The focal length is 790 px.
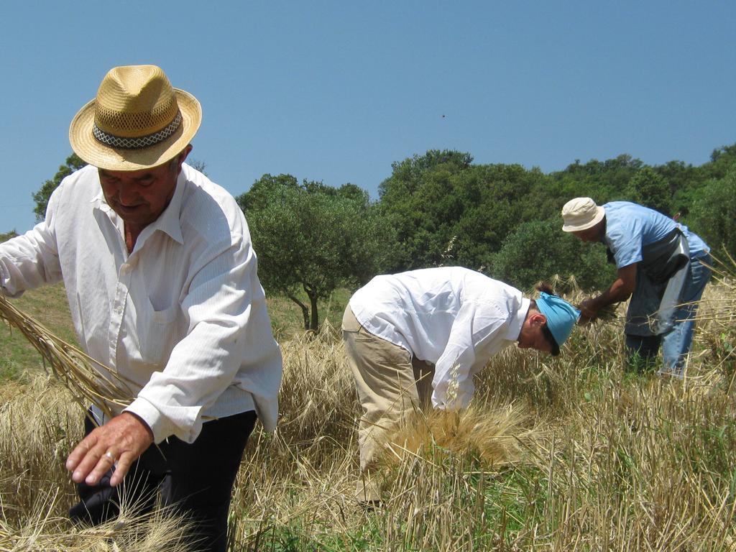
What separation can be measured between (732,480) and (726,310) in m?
1.14

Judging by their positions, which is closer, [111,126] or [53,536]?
[53,536]

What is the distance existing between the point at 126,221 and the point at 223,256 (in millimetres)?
361

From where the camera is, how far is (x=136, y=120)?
2.27 meters

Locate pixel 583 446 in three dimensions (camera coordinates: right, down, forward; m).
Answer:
(0.97, 0.77, 3.53)

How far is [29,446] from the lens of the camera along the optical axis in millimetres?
4094

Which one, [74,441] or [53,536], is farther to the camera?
[74,441]

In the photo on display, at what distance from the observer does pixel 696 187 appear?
3694 cm

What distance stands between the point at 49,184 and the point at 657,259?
16325 millimetres

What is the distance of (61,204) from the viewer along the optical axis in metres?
2.64

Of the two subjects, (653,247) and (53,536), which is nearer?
(53,536)

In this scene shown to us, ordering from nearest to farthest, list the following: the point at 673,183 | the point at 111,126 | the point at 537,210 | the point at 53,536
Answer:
the point at 53,536, the point at 111,126, the point at 537,210, the point at 673,183

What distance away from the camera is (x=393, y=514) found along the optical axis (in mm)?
2732

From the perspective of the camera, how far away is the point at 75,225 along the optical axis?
2.59 meters

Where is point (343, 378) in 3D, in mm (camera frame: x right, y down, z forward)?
(-174, 720, 5535)

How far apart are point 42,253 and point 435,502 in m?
1.61

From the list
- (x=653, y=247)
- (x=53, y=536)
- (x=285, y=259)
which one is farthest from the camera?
(x=285, y=259)

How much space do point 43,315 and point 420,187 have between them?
13138 millimetres

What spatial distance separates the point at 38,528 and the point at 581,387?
14.4 feet

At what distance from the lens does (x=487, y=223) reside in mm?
18406

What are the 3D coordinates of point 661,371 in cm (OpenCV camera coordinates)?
(203, 66, 544)

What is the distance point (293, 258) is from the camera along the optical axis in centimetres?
1050

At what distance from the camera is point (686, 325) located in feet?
18.6
